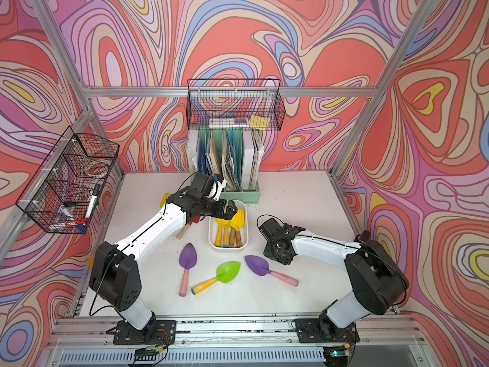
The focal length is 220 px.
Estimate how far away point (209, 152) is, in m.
0.945
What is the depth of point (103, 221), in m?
1.087
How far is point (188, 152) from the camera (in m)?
0.937
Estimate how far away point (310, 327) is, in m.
0.753
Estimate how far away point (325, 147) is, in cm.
115.7
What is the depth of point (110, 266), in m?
0.496
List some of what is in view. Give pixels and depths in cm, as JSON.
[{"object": "green scoop yellow handle", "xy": [226, 272], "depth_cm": 88.0}, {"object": "yellow plastic shovel", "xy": [218, 237], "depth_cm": 96.0}]
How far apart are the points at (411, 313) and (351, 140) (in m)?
0.740
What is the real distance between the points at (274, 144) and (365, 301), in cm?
82.6
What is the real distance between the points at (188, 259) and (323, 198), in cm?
71.8
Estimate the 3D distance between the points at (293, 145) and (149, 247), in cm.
93.4
